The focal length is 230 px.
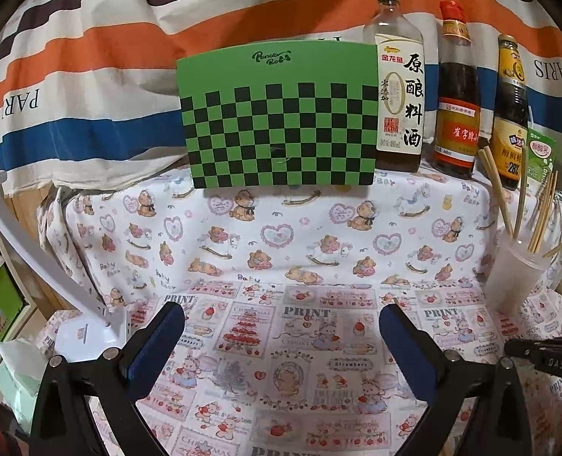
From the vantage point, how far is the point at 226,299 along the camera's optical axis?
0.915 feet

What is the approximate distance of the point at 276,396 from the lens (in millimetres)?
165

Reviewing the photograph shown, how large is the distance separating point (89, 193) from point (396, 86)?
435 mm

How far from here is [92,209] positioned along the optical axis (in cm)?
27.1

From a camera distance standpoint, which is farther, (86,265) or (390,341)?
(86,265)

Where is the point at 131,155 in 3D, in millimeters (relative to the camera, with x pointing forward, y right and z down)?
(262, -207, -103)

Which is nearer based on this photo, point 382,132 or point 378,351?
point 378,351

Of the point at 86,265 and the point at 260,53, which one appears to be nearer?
the point at 260,53

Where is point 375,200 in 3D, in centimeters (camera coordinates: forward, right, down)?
(23.3, 10.1, -3.0)

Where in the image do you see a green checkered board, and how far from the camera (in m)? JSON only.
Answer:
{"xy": [281, 117], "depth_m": 0.178}

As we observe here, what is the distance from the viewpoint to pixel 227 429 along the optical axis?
134mm

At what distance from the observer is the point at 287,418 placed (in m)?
0.144

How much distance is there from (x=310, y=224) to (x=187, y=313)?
0.607ft

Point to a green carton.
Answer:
(542, 154)

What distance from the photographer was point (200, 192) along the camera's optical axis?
0.242 meters

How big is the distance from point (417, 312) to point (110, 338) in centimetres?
36.9

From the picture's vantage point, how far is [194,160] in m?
0.205

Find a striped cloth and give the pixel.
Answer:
(93, 61)

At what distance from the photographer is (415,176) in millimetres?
229

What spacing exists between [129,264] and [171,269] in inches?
3.88
